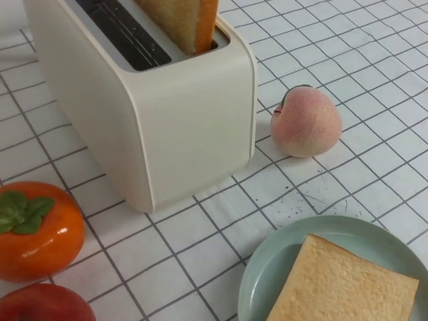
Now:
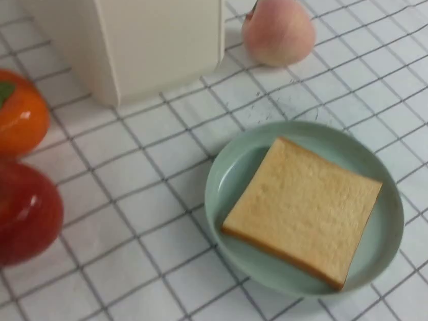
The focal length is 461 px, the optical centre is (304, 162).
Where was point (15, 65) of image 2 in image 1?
[53, 173]
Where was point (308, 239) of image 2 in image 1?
out of view
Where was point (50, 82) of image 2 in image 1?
[85, 188]
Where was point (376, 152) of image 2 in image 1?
[408, 243]
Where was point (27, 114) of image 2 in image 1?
[64, 230]
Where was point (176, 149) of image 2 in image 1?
[208, 252]
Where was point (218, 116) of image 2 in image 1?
[249, 213]
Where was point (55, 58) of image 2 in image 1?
[91, 164]
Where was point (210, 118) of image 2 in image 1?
[241, 216]
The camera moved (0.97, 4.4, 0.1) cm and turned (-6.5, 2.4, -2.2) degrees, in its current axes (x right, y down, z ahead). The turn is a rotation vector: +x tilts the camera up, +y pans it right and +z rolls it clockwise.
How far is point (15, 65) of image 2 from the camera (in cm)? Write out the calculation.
In image 1: (53, 173)
Lens distortion: small
Corrected for the turn = (53, 173) rotated by (6.5, -2.4, 2.2) degrees = (27, 110)
Parallax in y = 110 - 65 = 45 px
Pixels from centre = 110 - 162 = -52 px
Depth = (focal length × move down - pixels from centre × move ahead) / parallax = (461 × 4.4 - (-52) × 0.1) / 45 = (2028.4 - (-5.2)) / 45 = 2033.6 / 45 = 45.2 cm
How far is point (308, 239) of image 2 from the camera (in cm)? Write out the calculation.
In image 1: out of view, so can't triangulate
Estimated depth ≈ 38.1 cm
